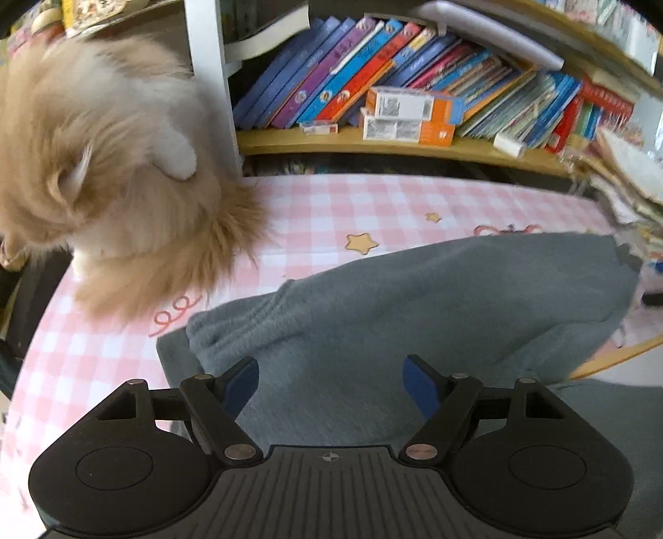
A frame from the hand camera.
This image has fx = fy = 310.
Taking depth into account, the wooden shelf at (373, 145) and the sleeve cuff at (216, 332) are 0.350 meters apart.
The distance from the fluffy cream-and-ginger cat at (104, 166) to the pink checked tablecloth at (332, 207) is 0.263 meters.
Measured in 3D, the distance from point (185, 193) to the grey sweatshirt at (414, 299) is 0.242 meters.
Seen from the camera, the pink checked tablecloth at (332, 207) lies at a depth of 0.375 meters.
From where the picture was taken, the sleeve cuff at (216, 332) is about 0.219 meters away.
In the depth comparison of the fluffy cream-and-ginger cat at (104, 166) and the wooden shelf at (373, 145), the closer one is the fluffy cream-and-ginger cat.
